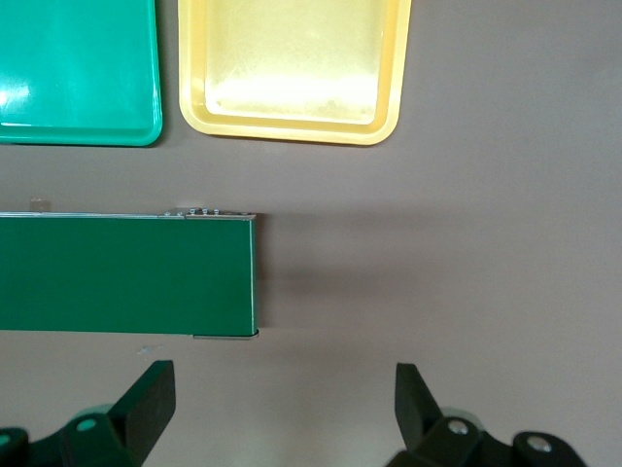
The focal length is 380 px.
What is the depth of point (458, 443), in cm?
9.8
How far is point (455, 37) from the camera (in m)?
0.454
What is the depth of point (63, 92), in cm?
47.9
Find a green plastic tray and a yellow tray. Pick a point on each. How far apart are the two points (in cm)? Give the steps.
Green plastic tray: at (81, 80), depth: about 47.5 cm
Yellow tray: at (305, 70), depth: about 46.7 cm
Offset in the image plane: about 28.7 cm
Depth offset = 47.5 - 46.7 = 0.8 cm
Distance = sqrt(offset in the image plane^2 + depth offset^2) = sqrt(28.7^2 + 0.8^2) = 28.7 cm
